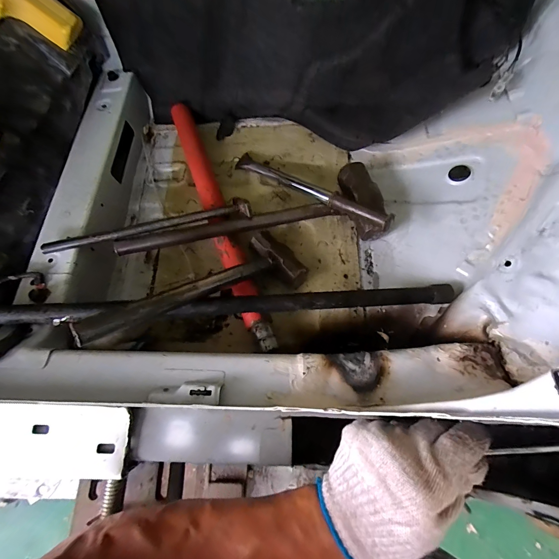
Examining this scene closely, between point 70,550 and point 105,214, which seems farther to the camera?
point 105,214

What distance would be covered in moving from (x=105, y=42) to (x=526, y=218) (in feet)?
2.568

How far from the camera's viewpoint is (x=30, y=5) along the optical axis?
0.407 m

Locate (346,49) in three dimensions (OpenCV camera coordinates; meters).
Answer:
(0.117, -0.404, 0.525)

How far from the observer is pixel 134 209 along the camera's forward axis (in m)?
0.578

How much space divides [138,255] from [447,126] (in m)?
0.621

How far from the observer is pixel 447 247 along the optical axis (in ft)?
1.558

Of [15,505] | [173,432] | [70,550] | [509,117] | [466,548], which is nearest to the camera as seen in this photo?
[70,550]

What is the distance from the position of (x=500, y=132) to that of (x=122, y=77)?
70.3 centimetres

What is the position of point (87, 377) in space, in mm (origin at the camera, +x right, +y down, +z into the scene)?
(-230, 117, 357)

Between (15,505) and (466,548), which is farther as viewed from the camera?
(15,505)

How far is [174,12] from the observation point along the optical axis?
529 mm

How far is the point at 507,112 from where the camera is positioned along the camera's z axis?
507 mm

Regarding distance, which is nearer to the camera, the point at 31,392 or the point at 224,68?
the point at 31,392

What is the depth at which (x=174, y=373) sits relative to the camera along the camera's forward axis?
35.2 centimetres

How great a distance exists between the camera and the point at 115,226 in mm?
538

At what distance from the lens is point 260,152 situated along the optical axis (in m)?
0.616

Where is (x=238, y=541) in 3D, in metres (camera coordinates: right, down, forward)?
(-0.032, 0.204, 0.232)

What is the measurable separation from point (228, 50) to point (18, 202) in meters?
0.459

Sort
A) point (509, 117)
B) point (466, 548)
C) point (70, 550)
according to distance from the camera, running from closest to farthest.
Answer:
point (70, 550) < point (509, 117) < point (466, 548)

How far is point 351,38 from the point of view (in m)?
0.514

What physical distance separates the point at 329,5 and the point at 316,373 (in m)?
0.586

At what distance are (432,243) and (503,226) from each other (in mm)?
96
